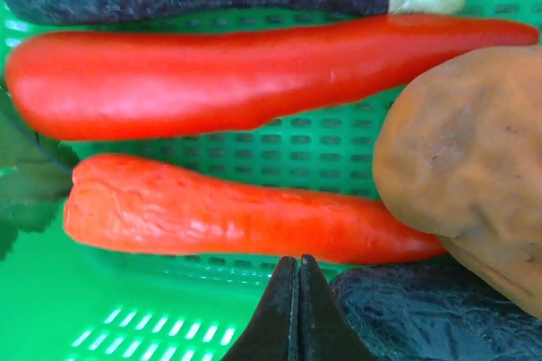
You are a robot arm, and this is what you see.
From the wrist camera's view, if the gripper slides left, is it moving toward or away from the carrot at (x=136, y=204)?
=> Toward
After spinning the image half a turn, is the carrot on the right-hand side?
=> Yes
